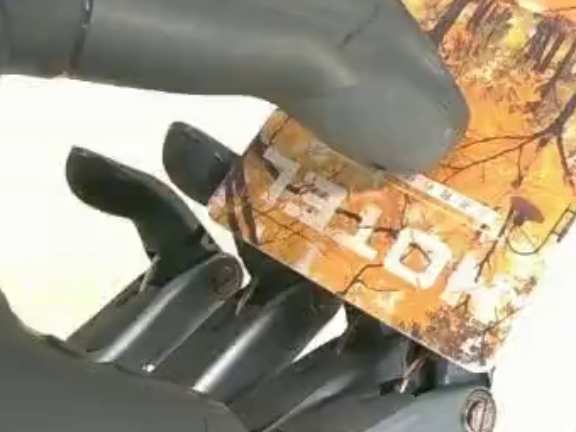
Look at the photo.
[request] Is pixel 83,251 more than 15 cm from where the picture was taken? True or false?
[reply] True.
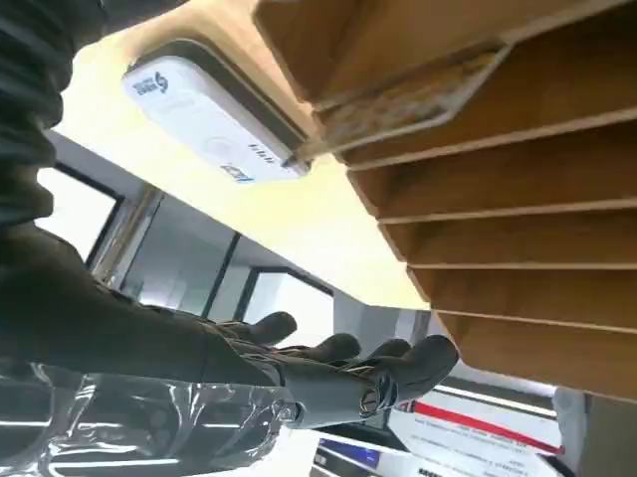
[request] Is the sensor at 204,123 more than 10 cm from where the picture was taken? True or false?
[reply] True.
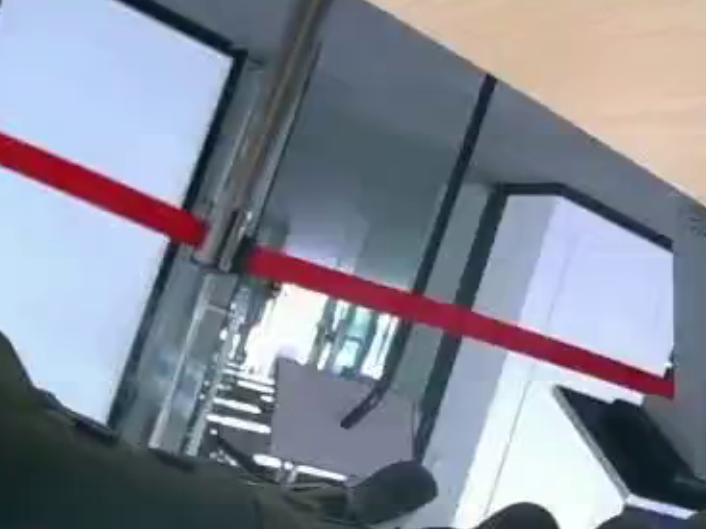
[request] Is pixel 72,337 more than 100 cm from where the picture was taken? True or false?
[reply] True.
